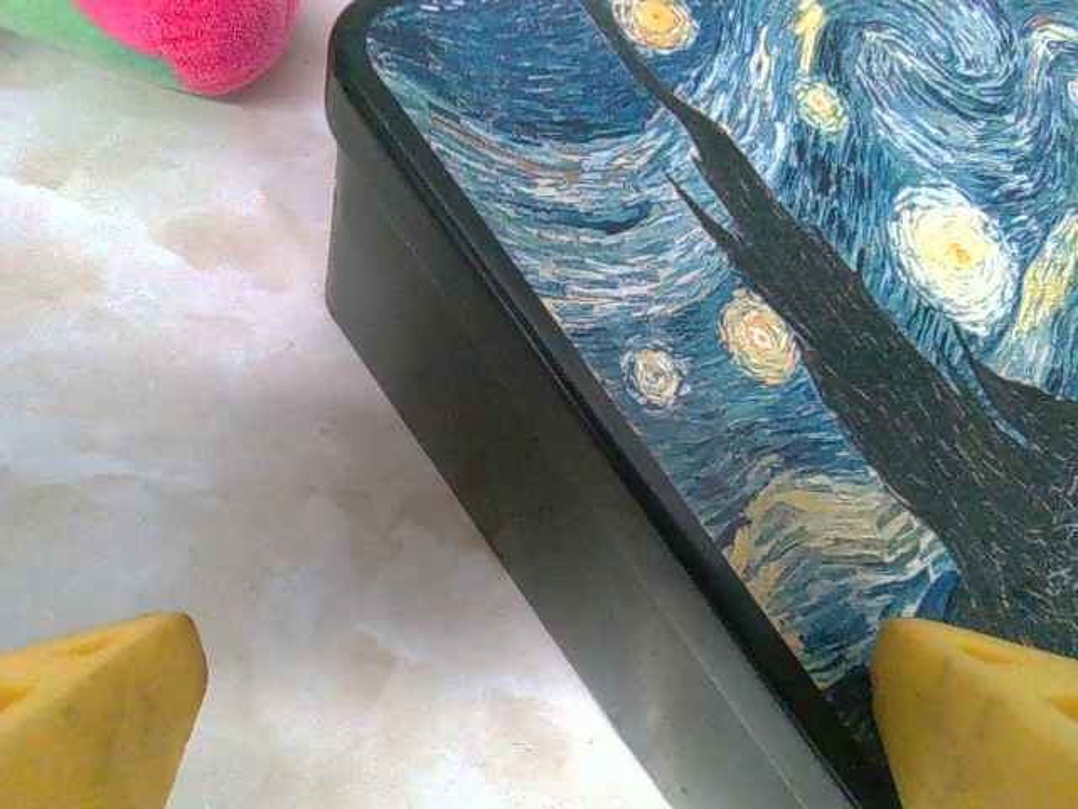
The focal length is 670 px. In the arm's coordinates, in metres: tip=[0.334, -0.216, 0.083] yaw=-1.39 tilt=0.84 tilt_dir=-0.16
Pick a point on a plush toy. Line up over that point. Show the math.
Plush toy: pixel (196, 46)
Going straight down, the gripper lands at: (426, 643)
Error right in the image ≈ -0.063 m
Error up in the image ≈ 0.113 m
Image right, in the arm's axes = (cos(yaw), sin(yaw)) = (cos(-1.39), sin(-1.39)) = (0.180, -0.984)
Image up, in the arm's axes = (-sin(yaw), cos(yaw)) = (0.984, 0.180)
Move = error right × image right + error up × image up = -0.063 × (0.180, -0.984) + 0.113 × (0.984, 0.180) = (0.100, 0.082) m
Goal = tip + move = (0.334, -0.216) + (0.100, 0.082) = (0.434, -0.134) m
Length of the move = √(0.100² + 0.082²) = 0.129 m
Lined up already (within 0.02 m)? 0.129 ≥ 0.02, so no
